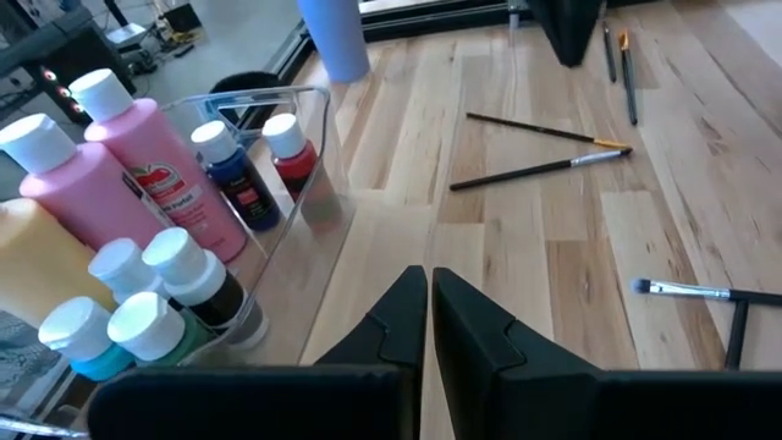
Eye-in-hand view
Report the longest visible dimension of the blue bottle at [232, 171]. Answer in cm. A rough figure will do. Just the number.
10
how wide would u say the blue bottle at [232, 171] is
Answer in cm. A rough figure will do. Just the number.
3
Which lies at the greater depth: the blue bottle at [232, 171] or the yellow bottle at [44, 257]?
blue bottle
Determine the distance from the yellow bottle at [44, 257] to the white cap at [99, 92]. Answer in cm. A rough figure will do. Just the number.
10
